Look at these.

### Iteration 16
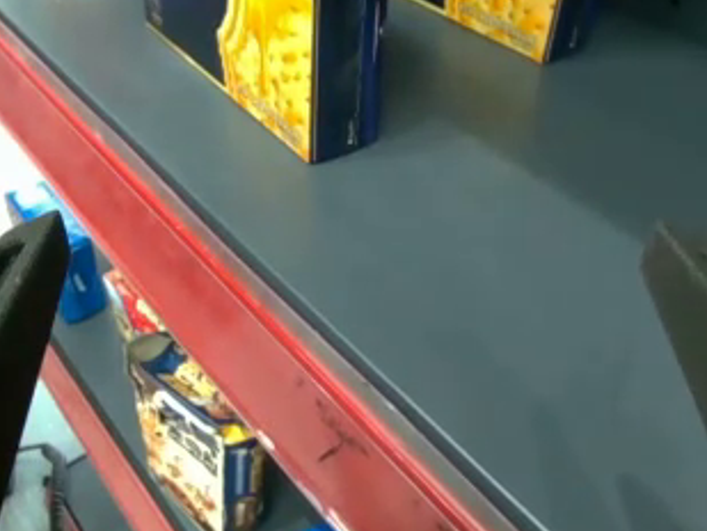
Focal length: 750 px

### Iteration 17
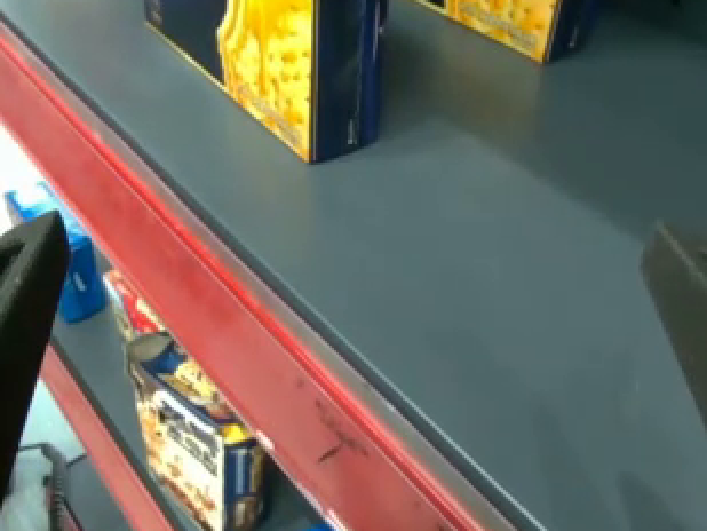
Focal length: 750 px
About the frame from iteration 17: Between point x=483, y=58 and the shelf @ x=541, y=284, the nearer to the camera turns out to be the shelf @ x=541, y=284.
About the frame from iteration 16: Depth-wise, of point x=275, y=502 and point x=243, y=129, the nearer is point x=243, y=129.
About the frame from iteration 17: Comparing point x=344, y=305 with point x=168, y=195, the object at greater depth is point x=168, y=195.
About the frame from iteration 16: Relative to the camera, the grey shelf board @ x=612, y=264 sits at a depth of 293mm.
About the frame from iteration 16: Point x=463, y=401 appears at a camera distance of 244mm.
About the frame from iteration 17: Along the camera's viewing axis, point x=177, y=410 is 535mm out.
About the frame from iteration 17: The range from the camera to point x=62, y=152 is 374mm.
